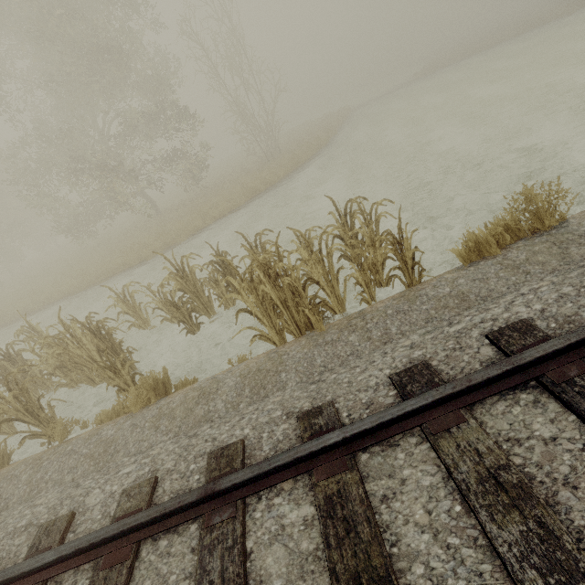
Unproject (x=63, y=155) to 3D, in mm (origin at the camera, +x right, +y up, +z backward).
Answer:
(-14103, 8417, -18016)

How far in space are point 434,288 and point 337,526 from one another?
2.99 m

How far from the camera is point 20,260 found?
97.6ft

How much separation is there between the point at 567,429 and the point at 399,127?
732 inches

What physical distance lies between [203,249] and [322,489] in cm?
1166

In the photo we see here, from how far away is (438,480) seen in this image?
2072 millimetres

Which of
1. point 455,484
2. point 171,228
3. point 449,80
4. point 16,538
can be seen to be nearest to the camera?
point 455,484

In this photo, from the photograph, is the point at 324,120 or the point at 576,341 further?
the point at 324,120

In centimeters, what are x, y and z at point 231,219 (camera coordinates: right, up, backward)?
(-304, 364, -1465)

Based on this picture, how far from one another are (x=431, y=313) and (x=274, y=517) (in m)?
2.68

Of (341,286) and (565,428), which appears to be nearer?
(565,428)

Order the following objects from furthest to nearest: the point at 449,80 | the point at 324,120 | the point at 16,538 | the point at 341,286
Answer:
the point at 324,120
the point at 449,80
the point at 341,286
the point at 16,538

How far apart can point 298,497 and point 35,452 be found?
6.27 metres

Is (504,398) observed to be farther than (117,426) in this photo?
No

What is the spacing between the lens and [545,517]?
1.68m

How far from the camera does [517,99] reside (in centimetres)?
1220

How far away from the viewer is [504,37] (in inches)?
1166

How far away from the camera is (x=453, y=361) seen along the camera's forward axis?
276cm

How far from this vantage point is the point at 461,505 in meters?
1.92

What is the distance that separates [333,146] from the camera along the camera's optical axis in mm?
19953

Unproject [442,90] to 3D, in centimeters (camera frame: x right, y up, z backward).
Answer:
(1114, 1500, -2167)

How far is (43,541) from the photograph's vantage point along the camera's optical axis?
291 centimetres

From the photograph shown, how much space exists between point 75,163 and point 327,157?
15.2 metres
